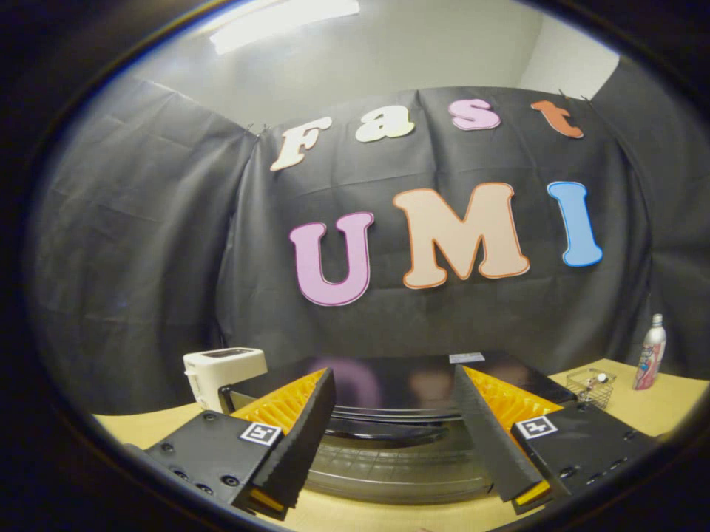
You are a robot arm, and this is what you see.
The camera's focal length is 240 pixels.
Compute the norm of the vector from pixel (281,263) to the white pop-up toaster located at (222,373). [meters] 0.475 m
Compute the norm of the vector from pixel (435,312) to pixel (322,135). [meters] 0.894 m
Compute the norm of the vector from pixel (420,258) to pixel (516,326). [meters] 0.341 m
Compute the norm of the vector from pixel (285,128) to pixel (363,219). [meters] 0.790 m
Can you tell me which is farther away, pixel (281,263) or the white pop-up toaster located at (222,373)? Pixel (281,263)
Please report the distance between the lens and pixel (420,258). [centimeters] 63.2 cm
